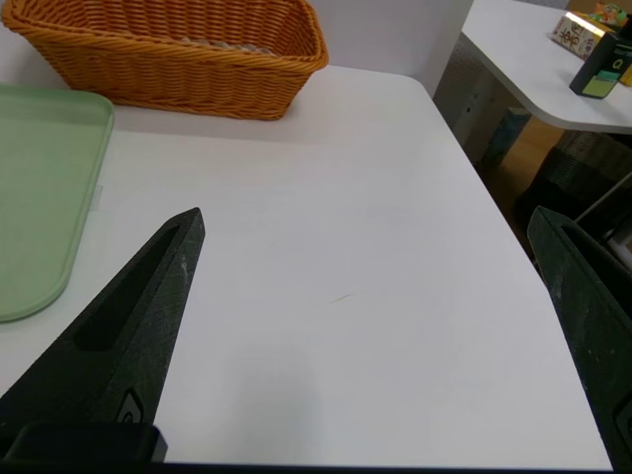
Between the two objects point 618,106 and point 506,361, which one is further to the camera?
point 618,106

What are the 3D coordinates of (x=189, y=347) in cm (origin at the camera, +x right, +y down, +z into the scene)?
(-8.5, 7.4, 28.7)

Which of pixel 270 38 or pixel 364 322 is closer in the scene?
pixel 364 322

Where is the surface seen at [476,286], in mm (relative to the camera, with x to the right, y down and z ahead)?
(143, 44, 375)

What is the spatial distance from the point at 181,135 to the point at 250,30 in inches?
7.83

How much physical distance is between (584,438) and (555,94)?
0.616 meters

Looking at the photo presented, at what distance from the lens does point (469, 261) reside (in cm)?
39.6

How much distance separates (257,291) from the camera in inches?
12.90

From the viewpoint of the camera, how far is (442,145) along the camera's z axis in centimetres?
53.0

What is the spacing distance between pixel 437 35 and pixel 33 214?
1.822 ft

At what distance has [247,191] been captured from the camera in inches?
15.79

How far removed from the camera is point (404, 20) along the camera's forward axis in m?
0.587

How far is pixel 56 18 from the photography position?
1.449ft

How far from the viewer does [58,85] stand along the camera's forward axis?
0.456 metres

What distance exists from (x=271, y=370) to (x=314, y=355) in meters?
0.032

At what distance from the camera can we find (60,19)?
450mm

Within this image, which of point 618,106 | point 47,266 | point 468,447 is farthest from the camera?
point 618,106

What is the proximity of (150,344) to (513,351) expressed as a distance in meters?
0.322

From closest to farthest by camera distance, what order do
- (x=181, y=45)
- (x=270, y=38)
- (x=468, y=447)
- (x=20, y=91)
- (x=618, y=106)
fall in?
(x=468, y=447) → (x=181, y=45) → (x=20, y=91) → (x=270, y=38) → (x=618, y=106)

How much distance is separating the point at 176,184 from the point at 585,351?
360mm

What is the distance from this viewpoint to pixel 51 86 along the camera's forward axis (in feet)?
1.484

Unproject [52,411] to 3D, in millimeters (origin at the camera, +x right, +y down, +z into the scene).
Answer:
(-38, 25, 62)

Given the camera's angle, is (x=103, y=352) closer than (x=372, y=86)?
Yes
